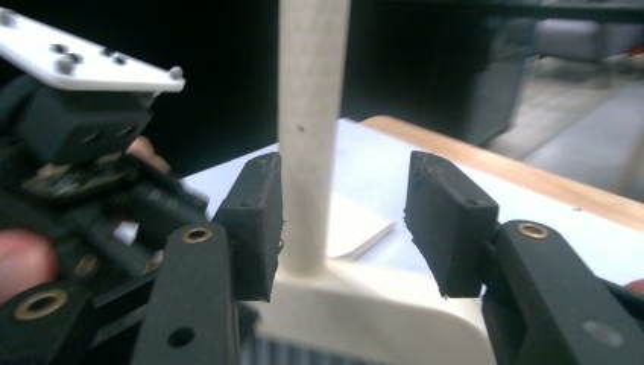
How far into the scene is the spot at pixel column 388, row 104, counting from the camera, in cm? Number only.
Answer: 141.3
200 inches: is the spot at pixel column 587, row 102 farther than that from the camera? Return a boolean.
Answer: false
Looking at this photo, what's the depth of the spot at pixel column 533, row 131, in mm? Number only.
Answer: 2056
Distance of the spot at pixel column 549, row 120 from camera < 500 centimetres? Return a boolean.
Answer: true
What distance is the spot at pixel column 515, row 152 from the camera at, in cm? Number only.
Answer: 183.0
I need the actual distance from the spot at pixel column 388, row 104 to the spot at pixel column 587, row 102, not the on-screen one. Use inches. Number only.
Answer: 78.5
